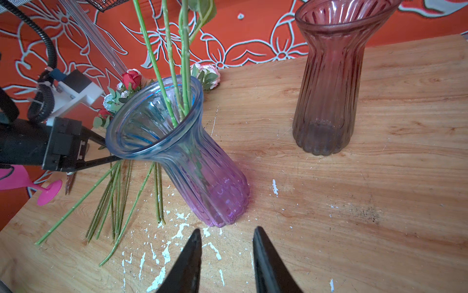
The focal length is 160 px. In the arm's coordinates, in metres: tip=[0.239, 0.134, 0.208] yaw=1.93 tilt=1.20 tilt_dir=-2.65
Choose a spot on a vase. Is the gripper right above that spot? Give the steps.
Vase: pixel (142, 135)
Going straight down, the gripper lands at: (272, 272)
Gap right in the image ≈ -0.103 m
Gap up in the image ≈ 0.101 m
Image right, in the arm's axes = (cos(yaw), sin(yaw)) = (cos(1.93), sin(1.93)) = (-0.352, 0.936)
Image up, in the arm's axes = (-sin(yaw), cos(yaw)) = (-0.936, -0.352)
Move = gap right × image right + gap up × image up = -0.103 × (-0.352, 0.936) + 0.101 × (-0.936, -0.352) = (-0.058, -0.132) m
New position = tip + move = (0.239, 0.134) + (-0.058, -0.132) = (0.181, 0.002) m
Length of the move = √((-0.058)² + (-0.132)²) = 0.144 m
Lined up (within 0.02 m)? 0.144 ≥ 0.02, so no
